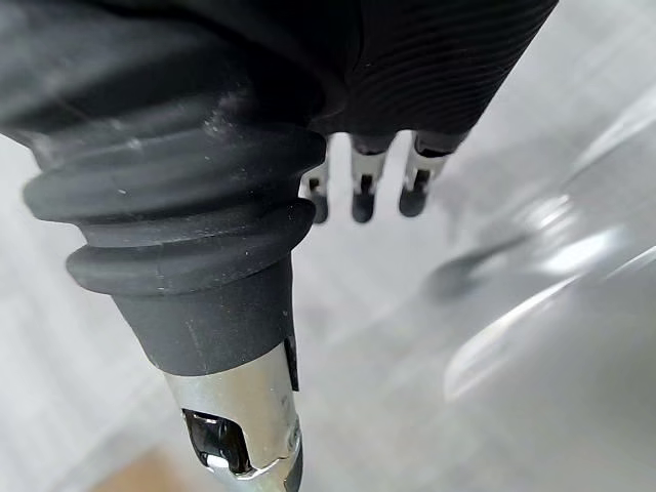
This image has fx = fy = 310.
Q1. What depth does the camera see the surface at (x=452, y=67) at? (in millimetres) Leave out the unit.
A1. 68

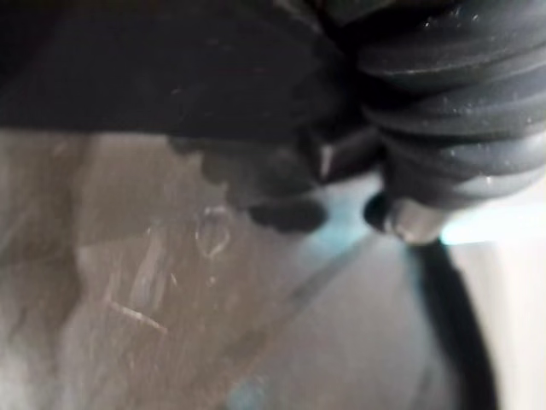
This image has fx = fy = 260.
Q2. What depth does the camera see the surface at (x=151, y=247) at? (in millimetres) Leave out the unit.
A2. 75

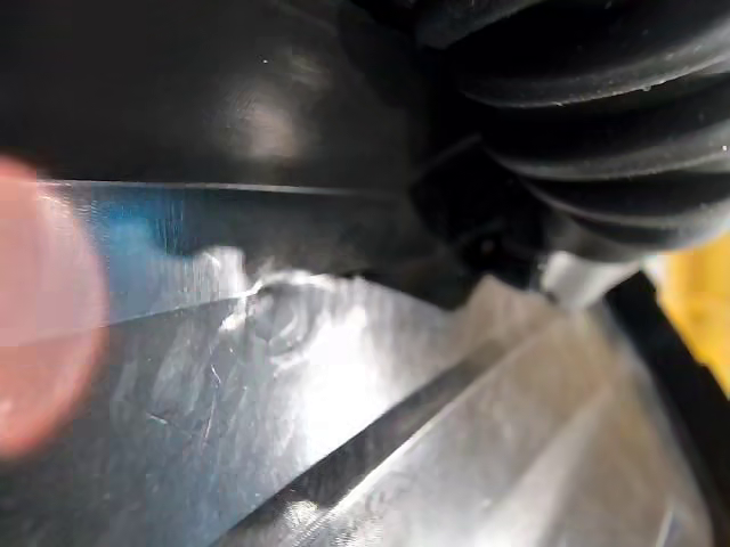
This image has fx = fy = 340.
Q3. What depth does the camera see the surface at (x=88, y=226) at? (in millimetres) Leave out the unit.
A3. 43

